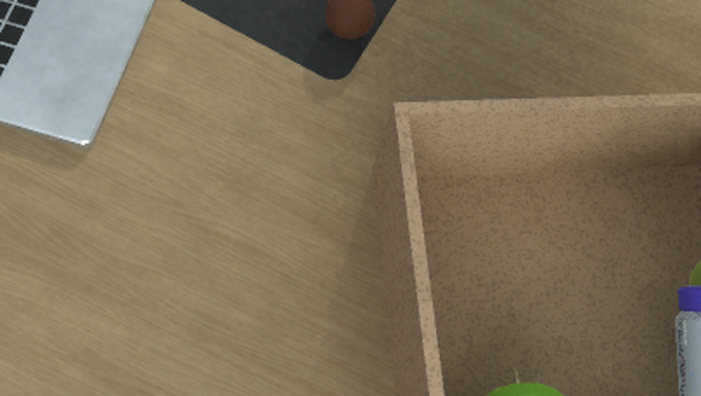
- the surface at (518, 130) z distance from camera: 0.725 meters
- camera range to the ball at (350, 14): 0.801 meters
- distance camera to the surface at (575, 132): 0.737 meters
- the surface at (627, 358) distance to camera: 0.757 meters
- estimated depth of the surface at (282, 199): 0.777 meters
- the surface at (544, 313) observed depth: 0.763 meters
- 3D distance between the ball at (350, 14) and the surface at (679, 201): 0.313 meters
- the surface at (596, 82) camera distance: 0.849 meters
